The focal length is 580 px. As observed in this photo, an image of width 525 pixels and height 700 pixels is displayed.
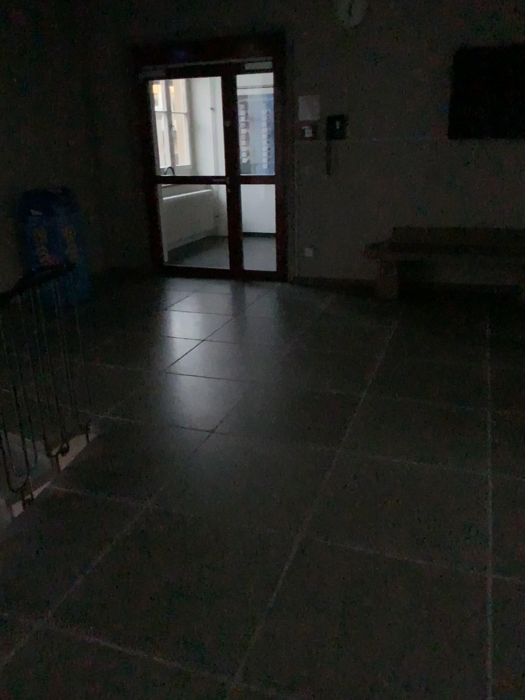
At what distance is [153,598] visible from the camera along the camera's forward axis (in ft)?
6.44

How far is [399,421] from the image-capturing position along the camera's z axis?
3.11 meters

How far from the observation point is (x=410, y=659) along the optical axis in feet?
5.59

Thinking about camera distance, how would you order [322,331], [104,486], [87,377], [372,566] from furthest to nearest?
[322,331] → [87,377] → [104,486] → [372,566]

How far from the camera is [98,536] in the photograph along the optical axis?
7.52ft

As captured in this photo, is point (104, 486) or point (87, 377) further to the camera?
point (87, 377)

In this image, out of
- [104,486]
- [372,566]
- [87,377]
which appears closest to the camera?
[372,566]

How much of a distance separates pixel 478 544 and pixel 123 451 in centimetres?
170

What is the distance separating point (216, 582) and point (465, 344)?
9.19 ft

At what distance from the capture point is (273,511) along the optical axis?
240cm

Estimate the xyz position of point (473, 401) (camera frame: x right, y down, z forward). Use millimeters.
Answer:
(1202, 339, 3287)

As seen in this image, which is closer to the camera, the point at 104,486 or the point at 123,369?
the point at 104,486

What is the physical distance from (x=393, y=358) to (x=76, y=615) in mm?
2682

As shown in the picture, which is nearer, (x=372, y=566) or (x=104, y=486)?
(x=372, y=566)

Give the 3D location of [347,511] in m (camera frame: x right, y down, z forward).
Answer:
(0.35, 0.70, 2.39)

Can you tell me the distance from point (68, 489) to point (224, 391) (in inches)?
47.8

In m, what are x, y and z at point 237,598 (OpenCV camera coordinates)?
(-0.08, 0.86, 1.95)

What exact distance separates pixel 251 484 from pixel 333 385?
1.16 metres

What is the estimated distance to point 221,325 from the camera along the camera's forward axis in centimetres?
478

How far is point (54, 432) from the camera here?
3.12 m

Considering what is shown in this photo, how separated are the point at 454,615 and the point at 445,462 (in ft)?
3.09

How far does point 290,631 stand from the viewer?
1.81 metres

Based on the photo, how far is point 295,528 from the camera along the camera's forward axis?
2.30 meters
